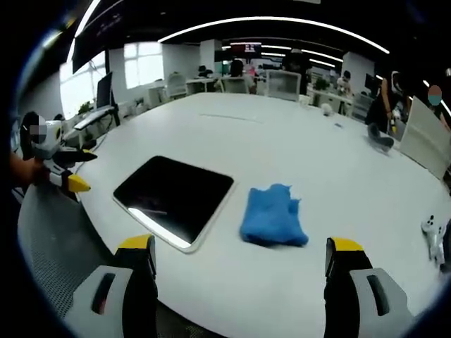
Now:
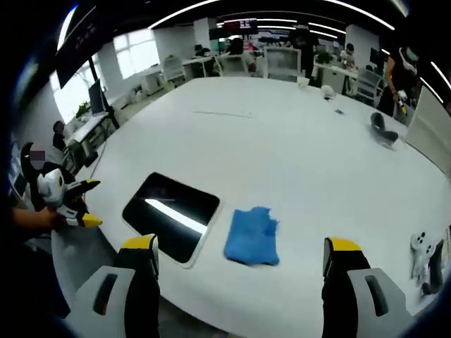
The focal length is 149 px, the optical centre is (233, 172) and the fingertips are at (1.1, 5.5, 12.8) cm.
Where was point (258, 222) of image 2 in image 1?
[280, 198]
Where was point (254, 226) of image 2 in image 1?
[275, 202]
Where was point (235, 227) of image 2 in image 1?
[253, 204]
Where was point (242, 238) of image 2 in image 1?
[261, 215]
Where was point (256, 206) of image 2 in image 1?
[274, 184]
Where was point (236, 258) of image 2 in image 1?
[256, 236]
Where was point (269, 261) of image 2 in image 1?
[296, 239]
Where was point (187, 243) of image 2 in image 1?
[194, 222]
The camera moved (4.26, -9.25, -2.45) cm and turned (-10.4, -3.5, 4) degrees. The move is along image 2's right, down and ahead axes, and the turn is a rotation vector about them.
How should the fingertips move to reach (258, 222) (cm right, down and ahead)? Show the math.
Match in image 1: (280, 198)
Lens distortion: small
With the camera's turn undone = (280, 198) rotated by (10.4, 3.5, -4) degrees = (290, 167)
Disparity in y = 167 − 222 = -55 px
Pixels from centre = 167 − 172 = -5 px
Depth = (focal length × move down − pixels from centre × move ahead) ÷ disparity = (149 × (-9.25) − (-5) × (-2.45)) ÷ (-55) = (-1378.25 − 12.25) ÷ (-55) = -1390.5 ÷ (-55) = 25.3 cm
Right of the camera ≈ 4.5 cm
Down from the camera ≈ 9.0 cm
From the fingertips = (right, down, depth) − fingertips = (4.5, 9.0, 25.3) − (1.1, 5.5, 12.8) = (3.4, 3.5, 12.5) cm
Between the fingers? no
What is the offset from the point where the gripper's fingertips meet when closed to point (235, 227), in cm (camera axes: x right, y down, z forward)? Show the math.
Match in image 1: (253, 204)
Lens distortion: small
With the camera's turn undone = (253, 204) rotated by (10.4, 3.5, -4) degrees = (263, 175)
Disparity in y = 175 − 227 = -52 px
Pixels from centre = 175 − 172 = 3 px
Depth = (focal length × move down − pixels from centre × move ahead) ÷ disparity = (149 × (-9.25) − 3 × (-2.45)) ÷ (-52) = (-1378.25 − (-7.35)) ÷ (-52) = -1370.9 ÷ (-52) = 26.4 cm
Right of the camera ≈ 0.3 cm
Down from the camera ≈ 10.2 cm
From the fingertips = (right, down, depth) − fingertips = (0.3, 10.2, 26.4) − (1.1, 5.5, 12.8) = (-0.8, 4.7, 13.6) cm
Between the fingers? no
